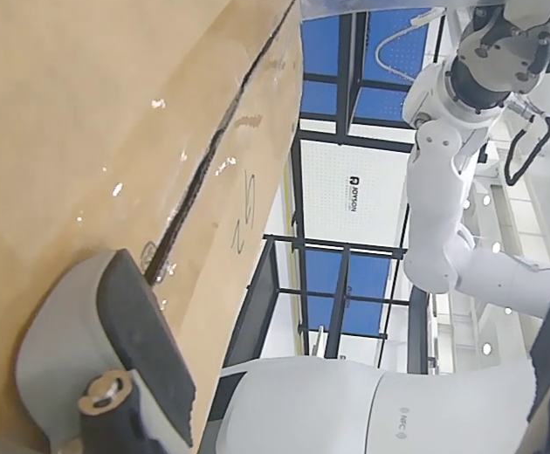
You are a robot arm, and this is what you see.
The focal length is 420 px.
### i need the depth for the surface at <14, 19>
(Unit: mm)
It's 81 mm away.

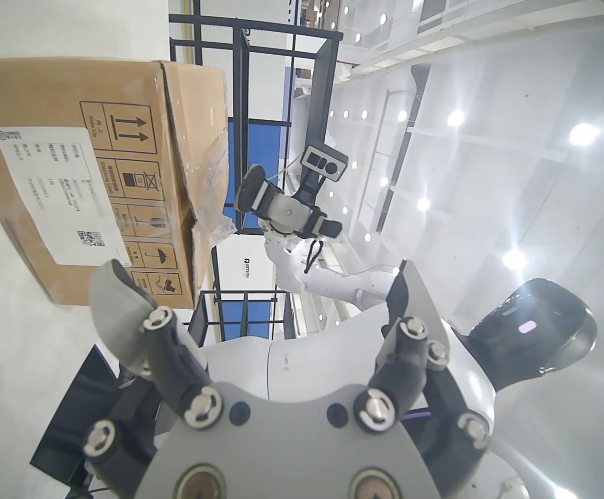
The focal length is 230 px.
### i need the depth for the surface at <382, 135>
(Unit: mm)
It's 5630 mm away.

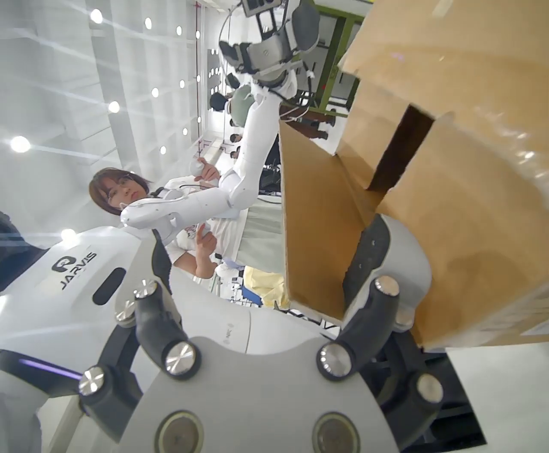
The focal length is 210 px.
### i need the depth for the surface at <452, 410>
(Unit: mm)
It's 515 mm away.

